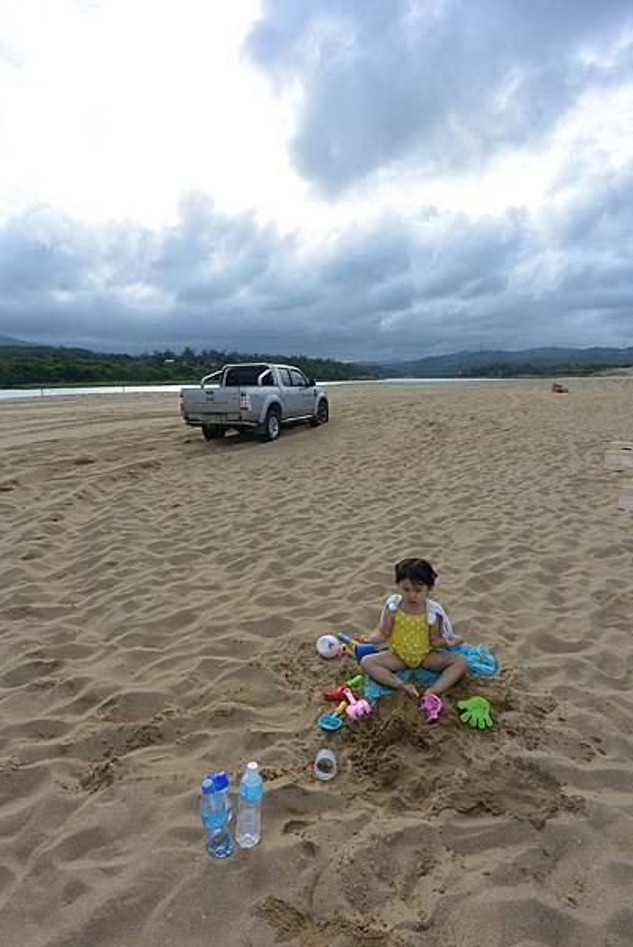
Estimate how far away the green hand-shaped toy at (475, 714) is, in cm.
301.6
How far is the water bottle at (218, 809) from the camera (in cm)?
231.1
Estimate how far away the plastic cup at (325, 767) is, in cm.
270.7
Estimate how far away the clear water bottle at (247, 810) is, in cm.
234.8
